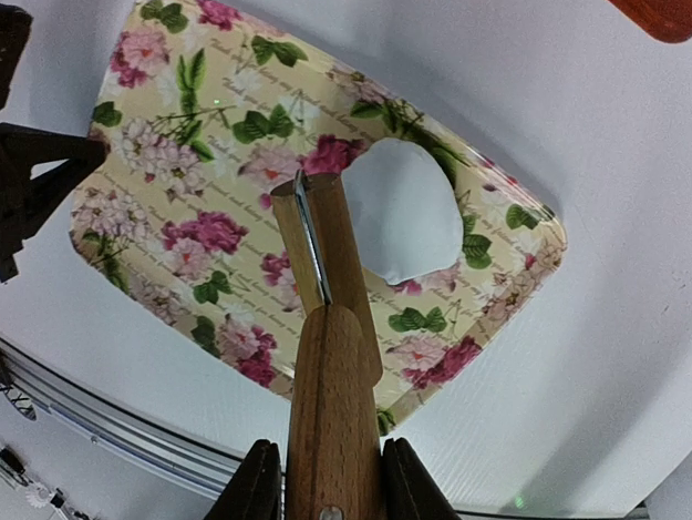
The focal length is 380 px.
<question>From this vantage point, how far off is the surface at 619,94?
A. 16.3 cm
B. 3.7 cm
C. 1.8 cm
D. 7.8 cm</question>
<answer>A.</answer>
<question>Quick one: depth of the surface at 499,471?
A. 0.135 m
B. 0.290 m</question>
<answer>B.</answer>
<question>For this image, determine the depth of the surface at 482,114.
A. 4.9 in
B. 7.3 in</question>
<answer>B.</answer>
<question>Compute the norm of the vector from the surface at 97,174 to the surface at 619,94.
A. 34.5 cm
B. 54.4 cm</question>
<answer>A.</answer>
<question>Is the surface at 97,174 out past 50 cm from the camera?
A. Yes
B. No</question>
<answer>B.</answer>
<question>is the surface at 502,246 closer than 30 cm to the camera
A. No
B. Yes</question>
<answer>B.</answer>
